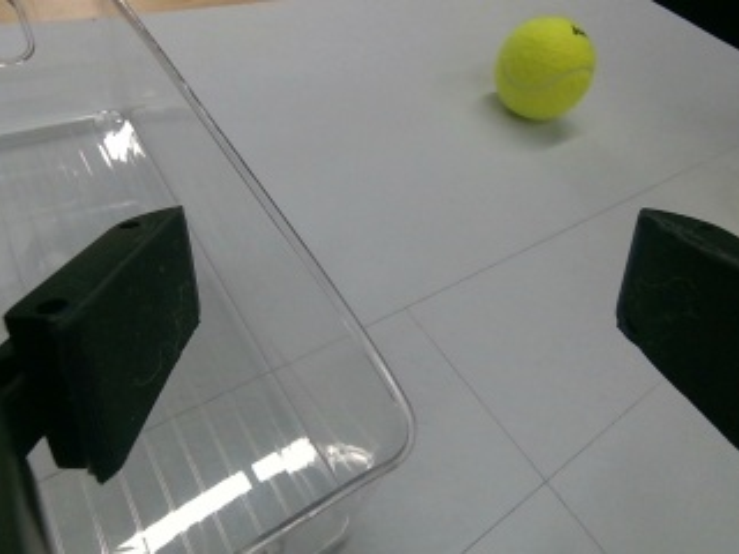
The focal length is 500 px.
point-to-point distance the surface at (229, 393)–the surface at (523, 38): 28 centimeters.
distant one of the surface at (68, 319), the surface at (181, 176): The surface at (181, 176).
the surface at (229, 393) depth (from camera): 18 centimeters.
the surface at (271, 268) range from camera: 23 centimeters.
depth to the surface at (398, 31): 41 centimeters.
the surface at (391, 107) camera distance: 33 centimeters.
